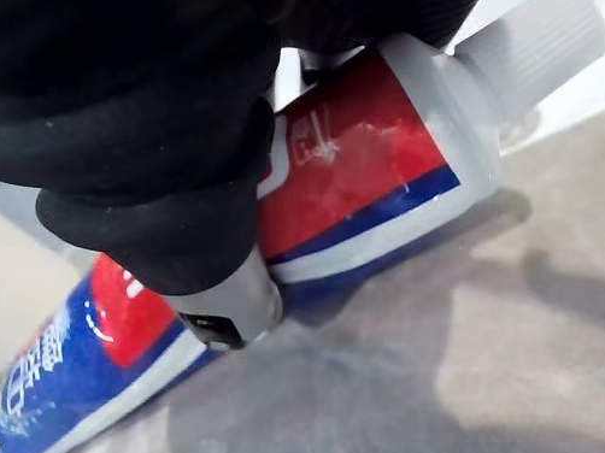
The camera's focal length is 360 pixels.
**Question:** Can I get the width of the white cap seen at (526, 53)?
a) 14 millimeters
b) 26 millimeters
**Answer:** b

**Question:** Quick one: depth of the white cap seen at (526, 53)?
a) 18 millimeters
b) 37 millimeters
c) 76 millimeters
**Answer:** c

